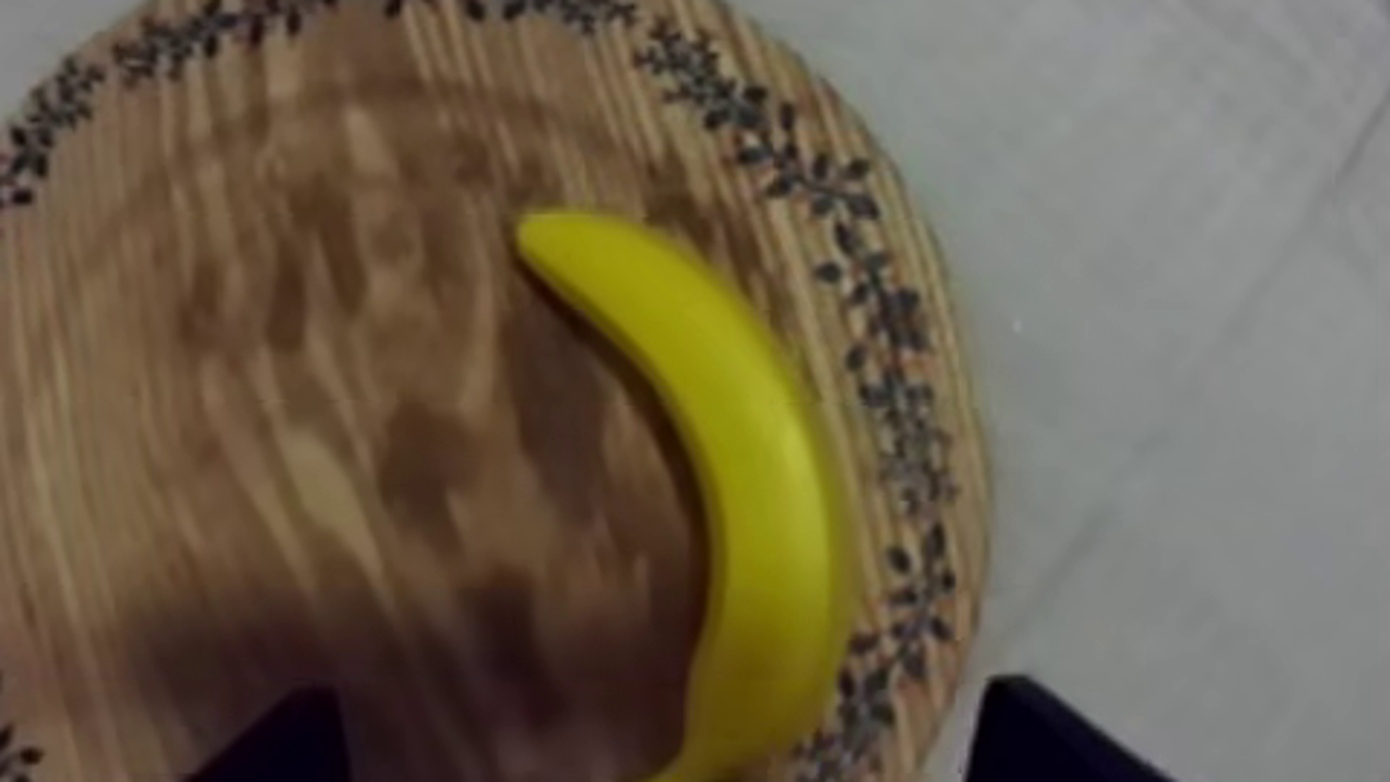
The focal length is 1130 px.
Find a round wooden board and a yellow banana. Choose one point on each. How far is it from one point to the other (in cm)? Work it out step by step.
Round wooden board: pixel (282, 464), depth ≈ 30.3 cm
Yellow banana: pixel (626, 276), depth ≈ 29.1 cm
Difference in the image plane ≈ 10.9 cm
Depth difference = 30.3 - 29.1 = 1.2 cm
Straight-line distance = √(difference in the image plane² + depth difference²) = √(10.9² + 1.2²) = 11.0 cm
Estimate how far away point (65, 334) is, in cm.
30.9
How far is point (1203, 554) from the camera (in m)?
0.291
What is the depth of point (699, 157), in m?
0.307
